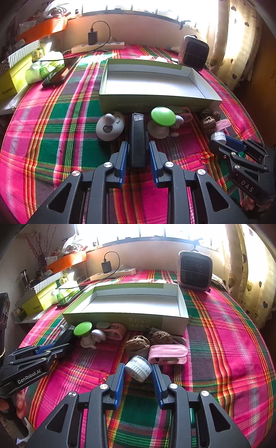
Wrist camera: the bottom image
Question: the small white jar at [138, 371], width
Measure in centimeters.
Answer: That'd be about 2.6 centimeters.

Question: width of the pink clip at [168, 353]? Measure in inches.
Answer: It measures about 0.9 inches.

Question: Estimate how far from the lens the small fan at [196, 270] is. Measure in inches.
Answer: Maybe 9.2 inches.

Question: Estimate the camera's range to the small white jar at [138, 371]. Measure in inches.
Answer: Approximately 4.1 inches.

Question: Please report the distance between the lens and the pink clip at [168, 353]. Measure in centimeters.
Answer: Its depth is about 11.6 centimeters.

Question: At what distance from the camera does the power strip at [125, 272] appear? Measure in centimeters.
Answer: About 44.0 centimeters from the camera.

